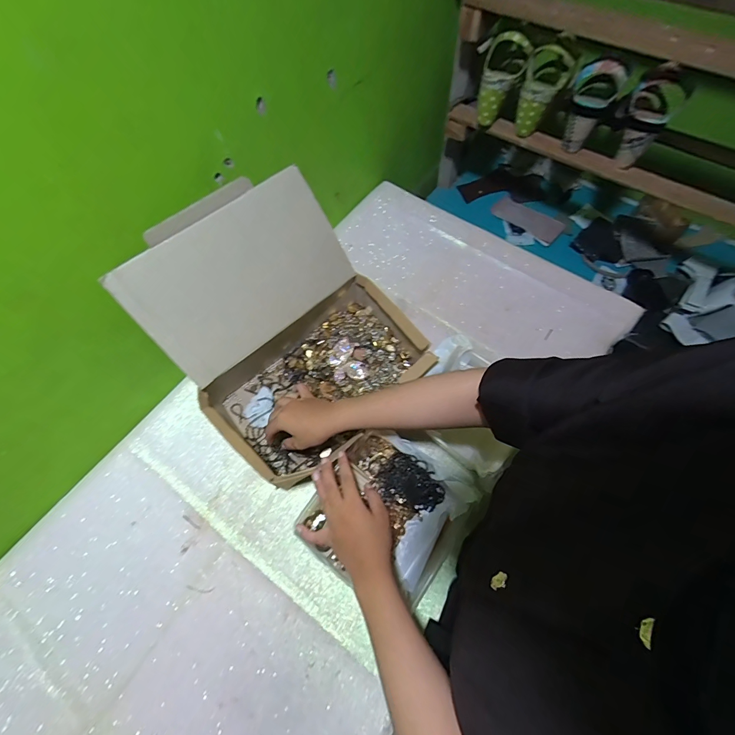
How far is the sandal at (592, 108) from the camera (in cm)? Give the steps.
Edges: (620, 59), (562, 147)
Real size ~ 19.1 cm
Size in the image = sqrt((620 - 562)**2 + (147 - 59)**2) = 105 px
Focal length ~ 350 px
Distance from the camera = focal length * real size / size in the image = 350 * 19.1 / 105 = 63.7 cm
